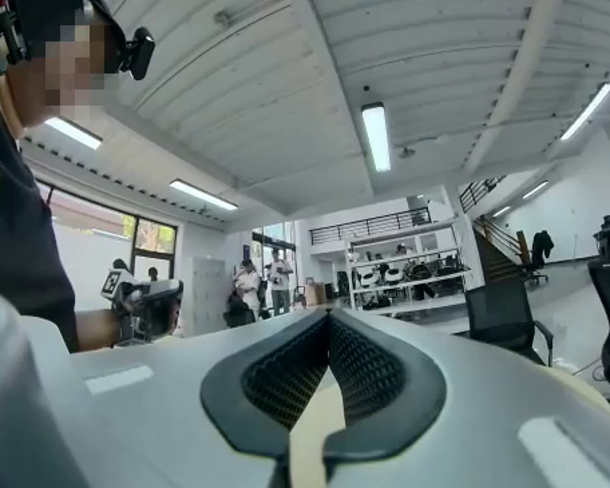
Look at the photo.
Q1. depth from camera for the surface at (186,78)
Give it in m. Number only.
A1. 1.252

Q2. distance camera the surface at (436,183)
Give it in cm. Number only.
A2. 321.5

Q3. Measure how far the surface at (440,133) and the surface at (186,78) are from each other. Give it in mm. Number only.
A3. 2993

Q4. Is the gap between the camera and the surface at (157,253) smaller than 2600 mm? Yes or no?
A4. No

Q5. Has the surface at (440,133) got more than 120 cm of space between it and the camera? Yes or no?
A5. Yes

